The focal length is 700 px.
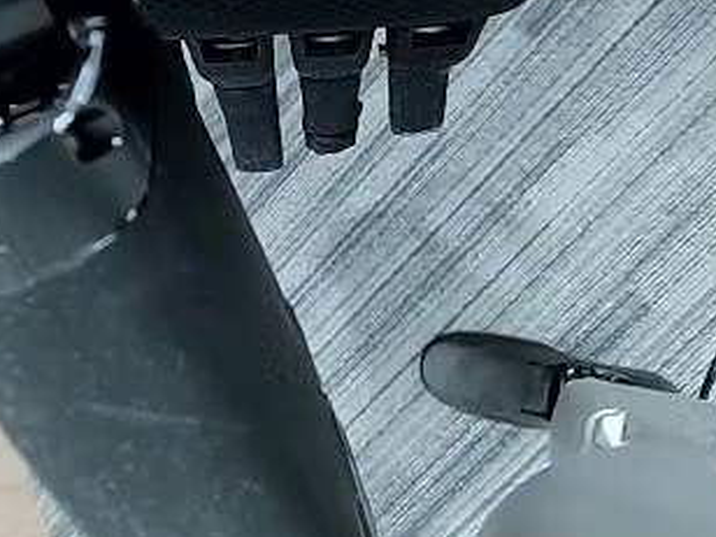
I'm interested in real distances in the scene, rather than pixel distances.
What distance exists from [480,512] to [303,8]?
23.14 inches

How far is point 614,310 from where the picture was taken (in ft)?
1.929

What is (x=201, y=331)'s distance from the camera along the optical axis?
2.67 inches

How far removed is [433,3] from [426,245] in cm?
55.1

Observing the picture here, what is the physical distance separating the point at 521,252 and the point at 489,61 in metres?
0.165

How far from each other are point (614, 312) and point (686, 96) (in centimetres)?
17.7

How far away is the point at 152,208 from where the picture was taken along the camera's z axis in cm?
6.1

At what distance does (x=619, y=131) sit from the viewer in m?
0.592

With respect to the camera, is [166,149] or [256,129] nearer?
[166,149]

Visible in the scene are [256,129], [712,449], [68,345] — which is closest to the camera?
[68,345]

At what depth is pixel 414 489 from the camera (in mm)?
615

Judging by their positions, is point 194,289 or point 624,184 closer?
point 194,289

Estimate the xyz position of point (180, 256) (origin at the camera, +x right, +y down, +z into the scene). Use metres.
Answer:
(-0.017, -0.001, 0.064)

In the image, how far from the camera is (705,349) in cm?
57.2

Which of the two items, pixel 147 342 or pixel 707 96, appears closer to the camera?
pixel 147 342

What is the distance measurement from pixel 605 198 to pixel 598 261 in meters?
0.050

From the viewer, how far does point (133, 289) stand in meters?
0.062

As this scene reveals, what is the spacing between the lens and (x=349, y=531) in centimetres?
9.1

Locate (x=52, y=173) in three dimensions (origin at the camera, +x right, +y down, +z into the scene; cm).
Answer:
(-2.5, -0.8, 5.4)

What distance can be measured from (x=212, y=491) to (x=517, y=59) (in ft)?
1.939

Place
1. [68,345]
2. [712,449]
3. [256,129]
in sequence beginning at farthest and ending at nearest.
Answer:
[712,449] → [256,129] → [68,345]

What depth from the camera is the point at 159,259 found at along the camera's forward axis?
0.205ft

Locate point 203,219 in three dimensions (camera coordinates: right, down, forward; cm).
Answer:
(-1.5, -0.5, 6.7)
